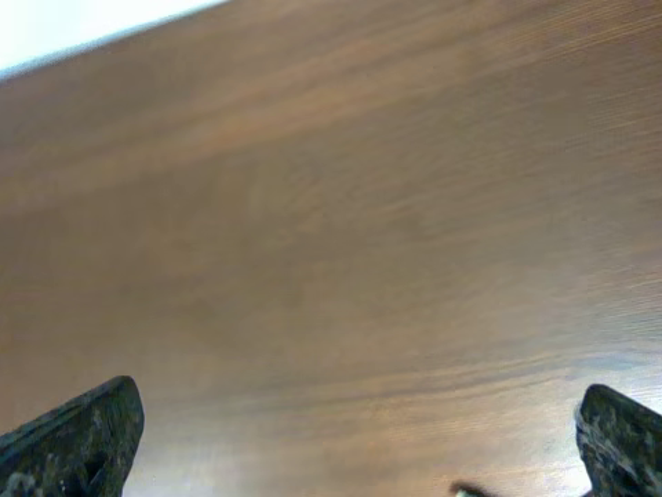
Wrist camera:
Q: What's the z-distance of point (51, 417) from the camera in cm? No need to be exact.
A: 8 cm
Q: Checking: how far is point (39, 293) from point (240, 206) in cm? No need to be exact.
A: 24 cm
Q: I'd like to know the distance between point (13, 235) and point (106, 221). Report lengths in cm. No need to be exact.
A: 11 cm
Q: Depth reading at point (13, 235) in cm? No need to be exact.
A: 50 cm
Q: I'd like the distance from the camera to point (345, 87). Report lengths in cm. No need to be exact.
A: 42 cm
